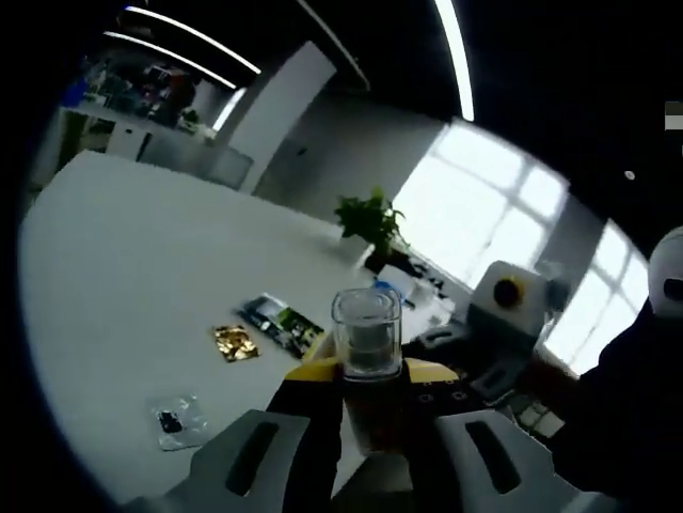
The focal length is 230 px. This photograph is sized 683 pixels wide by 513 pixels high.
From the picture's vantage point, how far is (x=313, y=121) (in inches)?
115.58

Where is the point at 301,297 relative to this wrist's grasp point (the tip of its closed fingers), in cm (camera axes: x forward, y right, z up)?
(40.1, -14.8, -3.2)

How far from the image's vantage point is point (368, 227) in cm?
105.6

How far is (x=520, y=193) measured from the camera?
6.576 feet

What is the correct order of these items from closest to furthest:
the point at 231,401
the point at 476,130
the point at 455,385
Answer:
the point at 455,385 → the point at 231,401 → the point at 476,130

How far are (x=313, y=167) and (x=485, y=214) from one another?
90.04 inches

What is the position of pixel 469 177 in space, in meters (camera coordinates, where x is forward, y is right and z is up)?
(2.230, 1.177, 0.957)

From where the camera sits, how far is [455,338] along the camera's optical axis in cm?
17.0

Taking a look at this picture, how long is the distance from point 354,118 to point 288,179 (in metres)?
1.301

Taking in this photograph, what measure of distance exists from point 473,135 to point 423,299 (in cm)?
225.0

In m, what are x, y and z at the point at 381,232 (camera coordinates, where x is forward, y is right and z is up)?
(1.079, 0.082, 0.147)

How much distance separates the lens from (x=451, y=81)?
1917mm

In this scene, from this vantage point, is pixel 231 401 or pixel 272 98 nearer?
pixel 231 401

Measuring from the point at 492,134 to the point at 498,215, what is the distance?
105.0 centimetres

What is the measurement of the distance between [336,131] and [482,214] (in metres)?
2.213

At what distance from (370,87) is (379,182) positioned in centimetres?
166.9

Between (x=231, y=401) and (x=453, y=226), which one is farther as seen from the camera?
(x=453, y=226)

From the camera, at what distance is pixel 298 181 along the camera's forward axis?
2975 mm

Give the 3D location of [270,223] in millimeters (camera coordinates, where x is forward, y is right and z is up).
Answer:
(873, -388, 162)

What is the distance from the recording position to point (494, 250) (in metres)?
2.128

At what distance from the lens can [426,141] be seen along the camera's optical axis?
7.871ft

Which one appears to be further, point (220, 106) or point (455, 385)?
point (220, 106)

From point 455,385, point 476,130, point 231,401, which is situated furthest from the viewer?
point 476,130

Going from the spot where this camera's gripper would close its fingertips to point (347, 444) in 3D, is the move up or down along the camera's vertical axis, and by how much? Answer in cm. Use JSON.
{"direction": "down", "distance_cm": 18.8}

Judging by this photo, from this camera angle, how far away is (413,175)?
2.458 m

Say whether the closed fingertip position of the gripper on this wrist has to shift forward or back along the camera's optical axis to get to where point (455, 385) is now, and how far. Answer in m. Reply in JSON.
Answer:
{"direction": "back", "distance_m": 0.049}

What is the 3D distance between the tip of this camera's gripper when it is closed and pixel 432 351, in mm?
70
